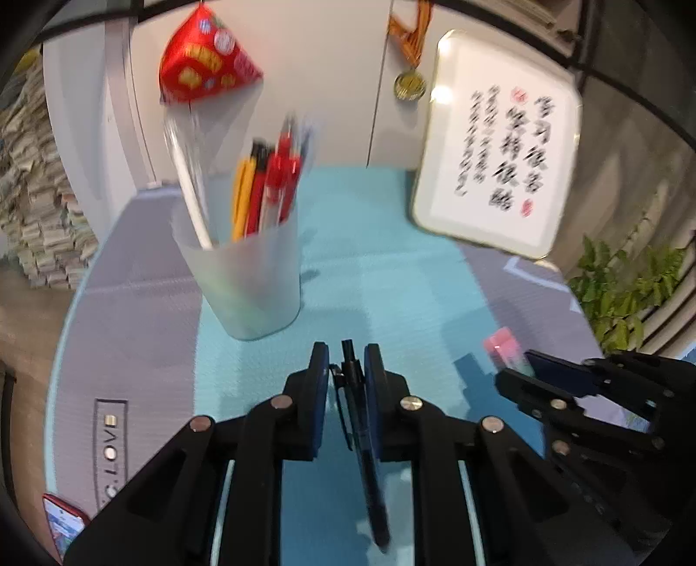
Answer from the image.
What distance separates the point at [513, 82] from the camera?
187 millimetres
Say whether the point at [533, 366] is located less than 300 millimetres from the camera that shot this. (Y/N)
Y
i need the depth for the point at [464, 311]
218 millimetres
What is the depth value of the point at [548, 165]?
221 millimetres
Check if the point at [443, 191] is closer to camera than the point at [269, 330]. (Y/N)
N
how far away is the point at [253, 311] from the camera in this shot
162 millimetres
Can you estimate how far the point at [269, 330] is from the point at [253, 311]?
27 millimetres
